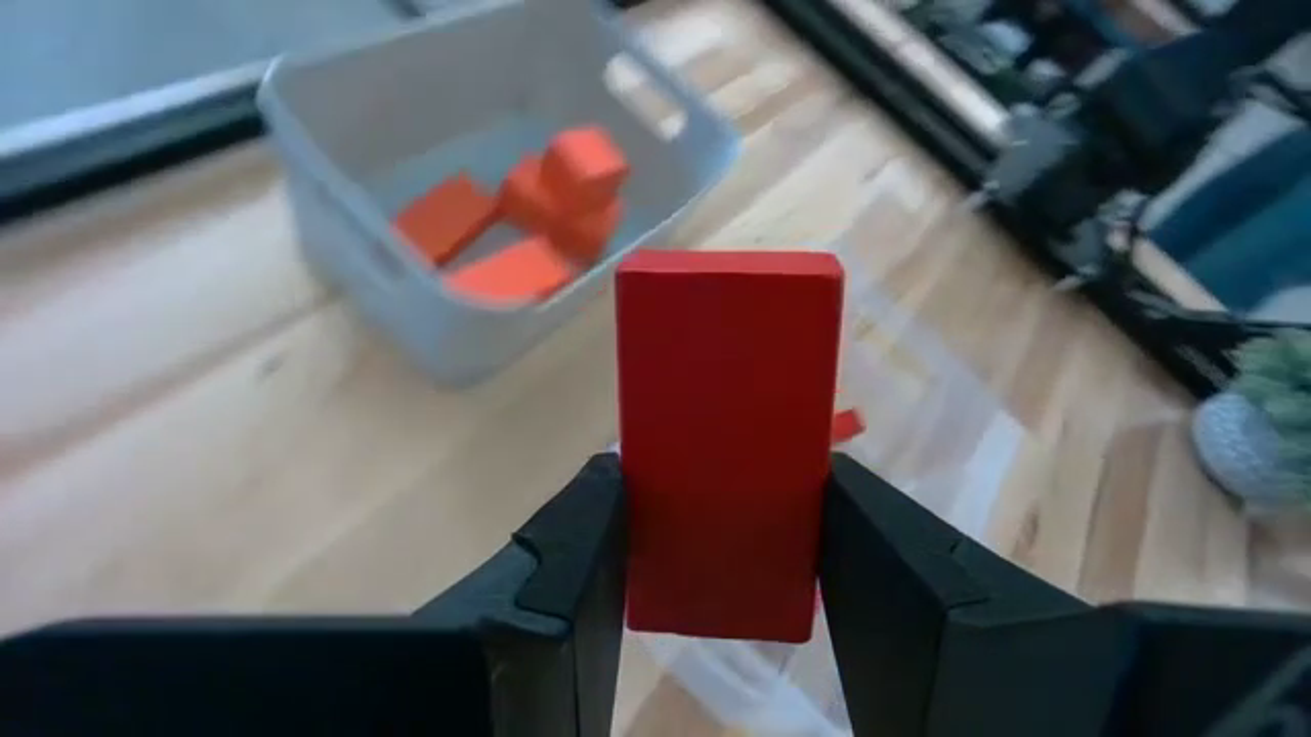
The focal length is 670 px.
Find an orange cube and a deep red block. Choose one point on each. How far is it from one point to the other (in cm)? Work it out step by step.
Orange cube: pixel (443, 222), depth ≈ 33.3 cm
Deep red block: pixel (730, 316), depth ≈ 8.9 cm
Gap in the image plane ≈ 13.7 cm
Depth gap = 33.3 − 8.9 = 24.4 cm
Distance = √(gap in the image plane² + depth gap²) = √(13.7² + 24.4²) = 28.0 cm
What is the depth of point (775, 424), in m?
0.093
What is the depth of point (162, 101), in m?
0.310
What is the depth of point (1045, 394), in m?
0.499
